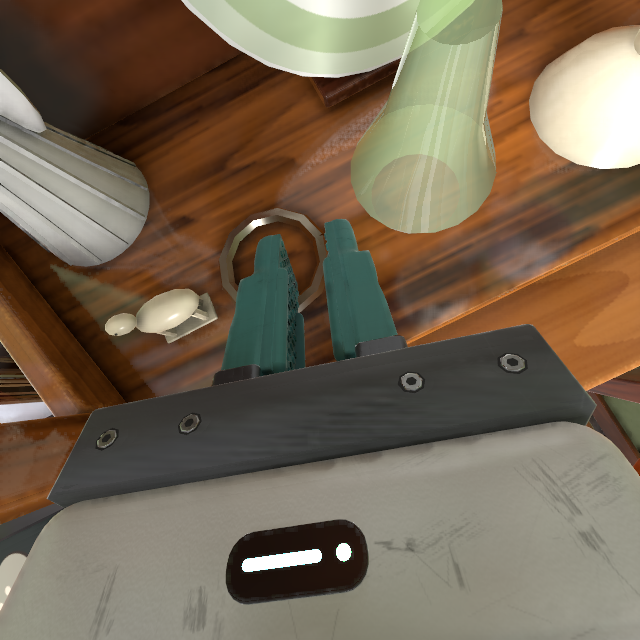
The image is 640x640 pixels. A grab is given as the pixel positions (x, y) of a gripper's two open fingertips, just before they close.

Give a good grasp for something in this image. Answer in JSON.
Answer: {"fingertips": [[162, 290], [188, 350]]}

